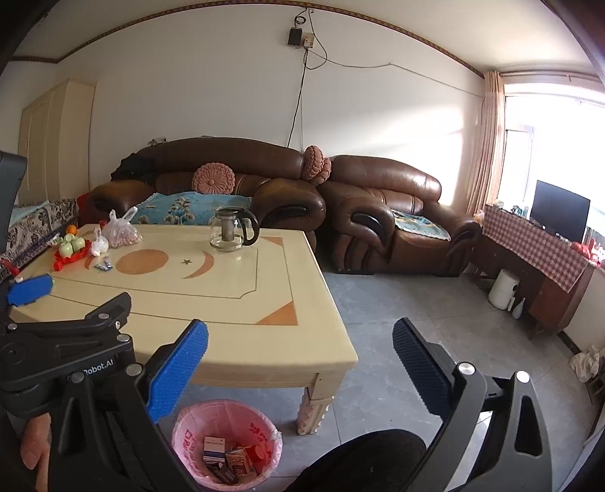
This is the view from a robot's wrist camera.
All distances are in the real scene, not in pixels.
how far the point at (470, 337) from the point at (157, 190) 266.4 centimeters
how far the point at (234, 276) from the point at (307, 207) 88.5 centimeters
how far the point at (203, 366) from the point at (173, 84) 256.3 centimeters
